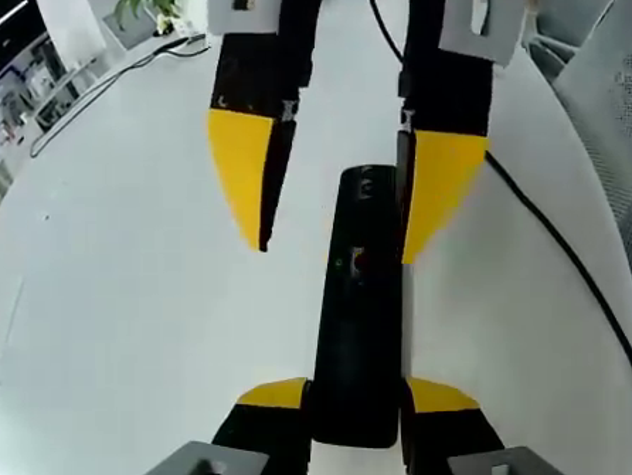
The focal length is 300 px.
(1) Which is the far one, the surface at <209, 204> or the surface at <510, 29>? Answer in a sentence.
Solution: I'd go with the surface at <209, 204>.
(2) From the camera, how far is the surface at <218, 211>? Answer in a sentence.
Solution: That's 8.2 inches.
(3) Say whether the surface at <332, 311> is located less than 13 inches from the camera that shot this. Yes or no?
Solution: yes
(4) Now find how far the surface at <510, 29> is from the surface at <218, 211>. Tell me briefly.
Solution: About 7.9 inches apart.
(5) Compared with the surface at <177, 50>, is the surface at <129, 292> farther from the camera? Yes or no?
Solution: no
